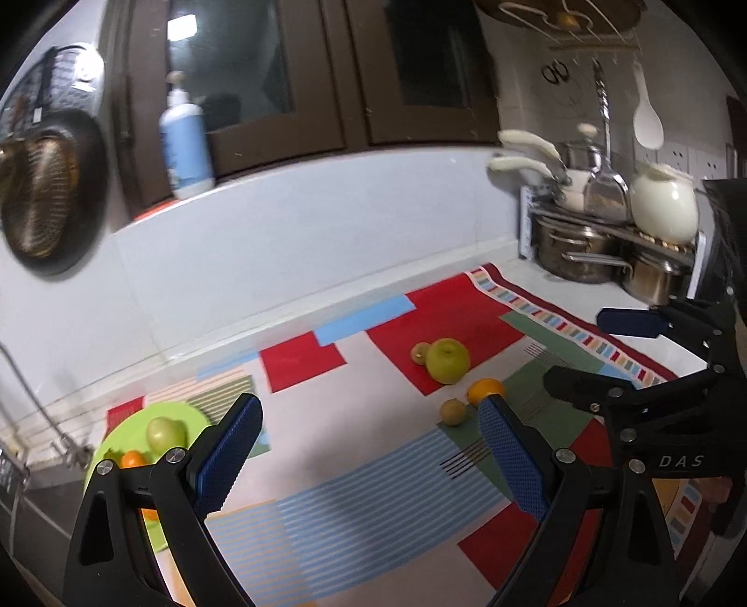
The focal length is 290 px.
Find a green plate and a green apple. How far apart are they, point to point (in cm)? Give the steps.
Green plate: at (136, 424), depth ≈ 27.5 cm
Green apple: at (447, 359), depth ≈ 28.9 cm
Difference across the image ≈ 41.5 cm
Depth difference = 28.9 − 27.5 = 1.4 cm
Total distance = √(difference across the image² + depth difference²) = √(41.5² + 1.4²) = 41.5 cm
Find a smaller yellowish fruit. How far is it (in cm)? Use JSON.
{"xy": [452, 409], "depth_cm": 25.4}
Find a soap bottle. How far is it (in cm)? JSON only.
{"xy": [182, 125], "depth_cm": 24.3}
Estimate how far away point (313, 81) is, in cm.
34.1
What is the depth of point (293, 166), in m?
0.343
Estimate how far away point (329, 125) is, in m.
0.388
